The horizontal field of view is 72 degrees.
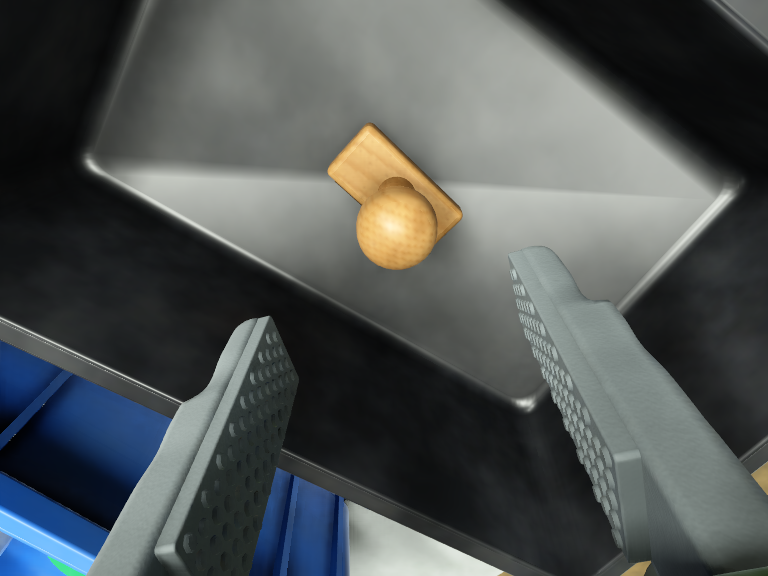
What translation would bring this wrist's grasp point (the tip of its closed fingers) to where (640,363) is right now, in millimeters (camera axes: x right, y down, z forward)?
(36, 6, -65)

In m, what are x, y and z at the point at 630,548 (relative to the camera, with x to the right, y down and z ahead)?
(0.035, 0.037, 0.075)

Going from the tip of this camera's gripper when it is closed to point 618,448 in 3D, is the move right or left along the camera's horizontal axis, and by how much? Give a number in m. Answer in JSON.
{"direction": "right", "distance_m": 0.027}

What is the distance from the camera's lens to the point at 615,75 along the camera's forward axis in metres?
0.234

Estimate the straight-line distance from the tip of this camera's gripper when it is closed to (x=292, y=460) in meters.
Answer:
0.092

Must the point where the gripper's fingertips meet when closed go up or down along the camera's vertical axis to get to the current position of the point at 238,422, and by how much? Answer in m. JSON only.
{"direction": "down", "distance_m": 0.022}

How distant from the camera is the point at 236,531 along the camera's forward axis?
3.72 inches

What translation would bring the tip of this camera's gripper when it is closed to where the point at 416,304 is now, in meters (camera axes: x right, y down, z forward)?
(0.014, 0.004, 0.142)

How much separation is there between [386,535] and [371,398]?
0.570 feet

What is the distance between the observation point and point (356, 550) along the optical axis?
38.1 centimetres

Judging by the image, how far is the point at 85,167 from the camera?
0.839ft

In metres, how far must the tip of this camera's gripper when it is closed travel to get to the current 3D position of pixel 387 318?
0.147

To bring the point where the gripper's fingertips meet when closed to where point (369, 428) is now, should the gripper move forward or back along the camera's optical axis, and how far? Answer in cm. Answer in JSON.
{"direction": "forward", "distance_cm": 8.9}

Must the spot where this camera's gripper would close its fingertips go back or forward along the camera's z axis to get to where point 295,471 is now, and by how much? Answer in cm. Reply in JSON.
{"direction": "forward", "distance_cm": 5.9}

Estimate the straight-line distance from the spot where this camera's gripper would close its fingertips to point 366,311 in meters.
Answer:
0.145

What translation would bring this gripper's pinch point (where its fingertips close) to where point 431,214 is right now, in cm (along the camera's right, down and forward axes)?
(1.4, -3.2, 4.8)

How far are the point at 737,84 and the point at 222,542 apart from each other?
19.2cm

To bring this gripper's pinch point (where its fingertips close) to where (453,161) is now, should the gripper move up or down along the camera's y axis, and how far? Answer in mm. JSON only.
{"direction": "up", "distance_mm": 66}

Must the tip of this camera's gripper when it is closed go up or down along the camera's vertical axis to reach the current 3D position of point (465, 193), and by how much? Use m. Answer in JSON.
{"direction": "up", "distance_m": 0.052}

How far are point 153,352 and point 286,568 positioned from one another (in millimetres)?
142
